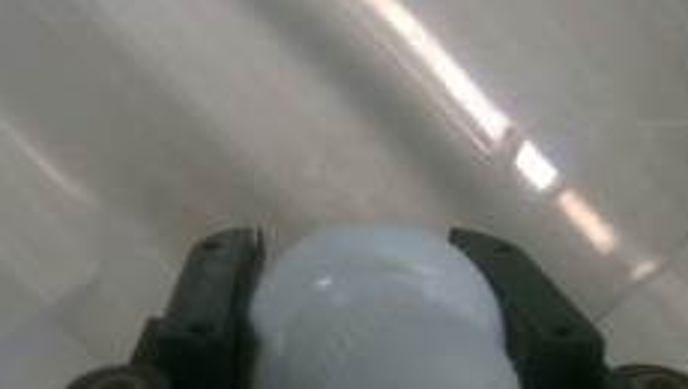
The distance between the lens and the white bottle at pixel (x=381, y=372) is 6.4 cm.
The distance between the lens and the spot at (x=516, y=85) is 15.0 cm.
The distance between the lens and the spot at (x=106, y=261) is 15.0 cm.
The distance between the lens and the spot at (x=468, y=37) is 14.8 cm.
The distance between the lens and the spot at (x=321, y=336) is 7.1 cm.
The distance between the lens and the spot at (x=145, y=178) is 14.8 cm.
